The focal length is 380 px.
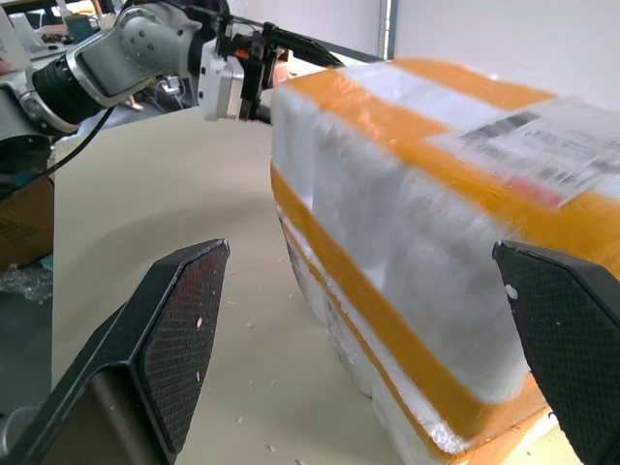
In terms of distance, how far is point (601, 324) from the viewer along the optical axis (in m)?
0.07

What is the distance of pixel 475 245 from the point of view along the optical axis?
0.406 ft

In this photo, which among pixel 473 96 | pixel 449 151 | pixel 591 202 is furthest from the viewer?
pixel 473 96

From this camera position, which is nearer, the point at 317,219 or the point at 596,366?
the point at 596,366

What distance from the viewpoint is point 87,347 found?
6.1cm

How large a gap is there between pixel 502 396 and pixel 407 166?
3.63 inches

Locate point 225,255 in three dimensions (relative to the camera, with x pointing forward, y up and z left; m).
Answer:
(0.103, -0.006, 0.022)

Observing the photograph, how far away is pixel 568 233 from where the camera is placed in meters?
0.11

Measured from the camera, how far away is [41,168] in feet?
1.30

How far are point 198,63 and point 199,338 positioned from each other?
1.013 ft

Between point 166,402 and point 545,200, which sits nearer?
point 166,402

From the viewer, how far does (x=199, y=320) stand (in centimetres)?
8.1

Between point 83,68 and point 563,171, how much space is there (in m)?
0.39

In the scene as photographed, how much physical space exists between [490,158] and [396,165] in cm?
3.5

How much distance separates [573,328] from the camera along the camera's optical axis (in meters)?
0.07

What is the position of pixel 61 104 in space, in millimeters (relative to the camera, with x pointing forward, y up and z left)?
(359, 122, 233)

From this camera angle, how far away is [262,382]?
321 millimetres

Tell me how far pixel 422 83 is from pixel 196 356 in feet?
0.61

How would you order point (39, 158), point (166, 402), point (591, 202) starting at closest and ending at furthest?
1. point (166, 402)
2. point (591, 202)
3. point (39, 158)

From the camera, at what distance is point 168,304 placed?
67mm

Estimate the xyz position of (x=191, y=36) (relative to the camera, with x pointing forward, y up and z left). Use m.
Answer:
(0.328, 0.170, 0.100)

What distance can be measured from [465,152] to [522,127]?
0.124 ft

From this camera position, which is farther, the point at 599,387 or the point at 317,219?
the point at 317,219
